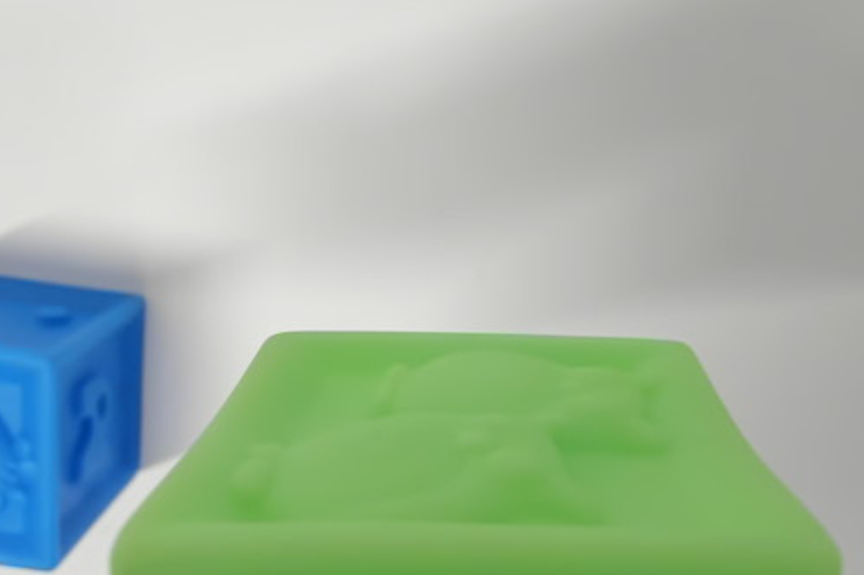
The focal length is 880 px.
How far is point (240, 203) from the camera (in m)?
0.233
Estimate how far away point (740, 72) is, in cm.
22.2
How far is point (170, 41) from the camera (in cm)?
22.2
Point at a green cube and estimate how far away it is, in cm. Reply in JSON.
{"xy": [427, 542], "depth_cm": 6.9}
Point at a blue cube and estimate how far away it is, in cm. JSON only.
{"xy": [27, 367], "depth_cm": 19.4}
